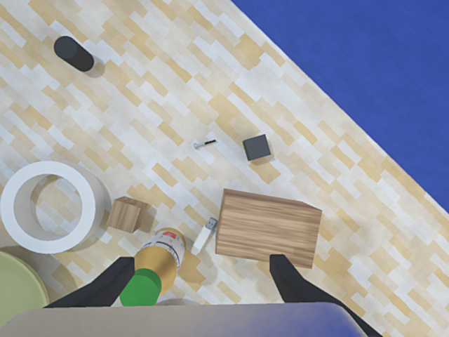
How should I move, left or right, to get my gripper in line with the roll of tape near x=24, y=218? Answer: left
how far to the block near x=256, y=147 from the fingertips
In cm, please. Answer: 16
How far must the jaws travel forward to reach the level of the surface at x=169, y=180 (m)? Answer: 0.16
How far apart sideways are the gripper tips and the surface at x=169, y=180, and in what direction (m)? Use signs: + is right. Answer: -0.05
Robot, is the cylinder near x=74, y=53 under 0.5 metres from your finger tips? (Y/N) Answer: Y
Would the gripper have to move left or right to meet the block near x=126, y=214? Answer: left
